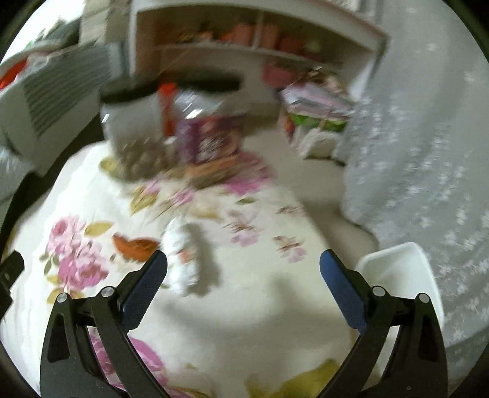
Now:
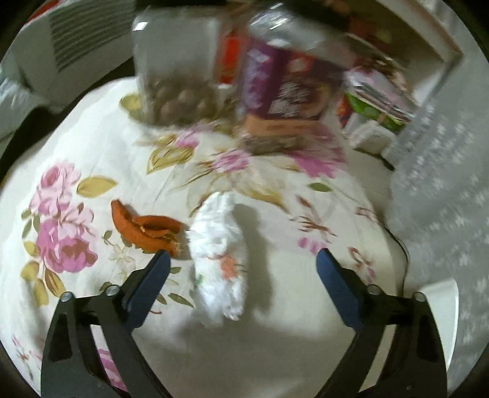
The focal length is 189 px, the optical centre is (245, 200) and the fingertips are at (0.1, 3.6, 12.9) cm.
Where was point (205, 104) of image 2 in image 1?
[160, 160]
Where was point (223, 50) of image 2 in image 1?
[164, 117]
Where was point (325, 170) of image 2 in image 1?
[252, 187]
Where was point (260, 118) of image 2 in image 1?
[195, 165]
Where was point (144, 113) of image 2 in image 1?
[120, 173]
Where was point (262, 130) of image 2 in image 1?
[199, 172]
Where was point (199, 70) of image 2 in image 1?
[151, 136]
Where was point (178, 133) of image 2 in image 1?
[146, 184]
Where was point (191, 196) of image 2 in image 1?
[160, 223]
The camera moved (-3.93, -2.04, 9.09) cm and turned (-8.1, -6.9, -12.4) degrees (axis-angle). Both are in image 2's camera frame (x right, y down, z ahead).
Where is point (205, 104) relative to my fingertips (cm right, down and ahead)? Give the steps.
Same point in image 1: (160, 160)
Lens distortion: too large to triangulate
Estimated depth ≈ 20.3 cm
Right of the camera ≈ -4.9 cm
Down from the camera ≈ -11.5 cm
From the fingertips = (right, down, depth) − fingertips = (-4.9, -11.5, 20.3) − (0.1, 3.6, 12.9) = (-5.0, -15.1, 7.4) cm
Between the fingers? no
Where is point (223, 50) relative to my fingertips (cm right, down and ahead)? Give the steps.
Same point in image 1: (164, 117)
Lens distortion: too large to triangulate
Estimated depth ≈ 14.5 cm
Right of the camera ≈ -2.2 cm
Down from the camera ≈ -15.2 cm
From the fingertips = (right, down, depth) − fingertips = (-2.2, -15.2, 14.5) − (0.1, 3.6, 12.9) = (-2.3, -18.8, 1.6) cm
Between the fingers? no
